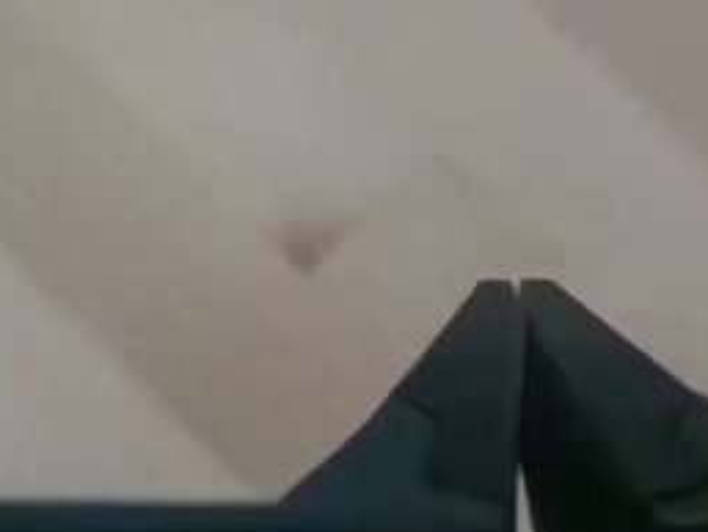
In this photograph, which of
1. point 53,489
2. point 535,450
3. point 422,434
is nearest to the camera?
point 422,434

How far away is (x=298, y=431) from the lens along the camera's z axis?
22.7cm

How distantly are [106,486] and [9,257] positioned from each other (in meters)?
0.06

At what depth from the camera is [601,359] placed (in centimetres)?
8.2

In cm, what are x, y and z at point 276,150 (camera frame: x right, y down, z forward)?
(-1.9, -3.0, 22.9)

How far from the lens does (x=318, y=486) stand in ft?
0.20

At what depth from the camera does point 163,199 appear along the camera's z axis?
0.23 meters

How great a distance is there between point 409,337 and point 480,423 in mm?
159

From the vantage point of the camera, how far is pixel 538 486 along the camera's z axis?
0.09 m

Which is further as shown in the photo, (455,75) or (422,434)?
(455,75)

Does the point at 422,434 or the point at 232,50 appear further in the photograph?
the point at 232,50

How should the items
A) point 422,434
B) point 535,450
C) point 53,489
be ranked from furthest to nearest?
point 53,489 → point 535,450 → point 422,434

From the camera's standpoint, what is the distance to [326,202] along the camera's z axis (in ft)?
0.75

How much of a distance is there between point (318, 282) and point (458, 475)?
0.17 meters

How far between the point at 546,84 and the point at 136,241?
0.369 ft

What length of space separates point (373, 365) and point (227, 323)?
3.8 cm

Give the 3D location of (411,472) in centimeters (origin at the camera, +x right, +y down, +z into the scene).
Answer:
(0.4, 1.4, 6.3)

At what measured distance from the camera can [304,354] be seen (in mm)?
228

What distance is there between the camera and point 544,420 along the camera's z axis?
0.09 m

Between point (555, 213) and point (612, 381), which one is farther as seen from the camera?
point (555, 213)

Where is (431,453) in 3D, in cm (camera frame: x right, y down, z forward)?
(0.6, 1.3, 6.6)

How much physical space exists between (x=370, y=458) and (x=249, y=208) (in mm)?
168

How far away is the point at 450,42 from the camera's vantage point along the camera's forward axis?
23.1 cm
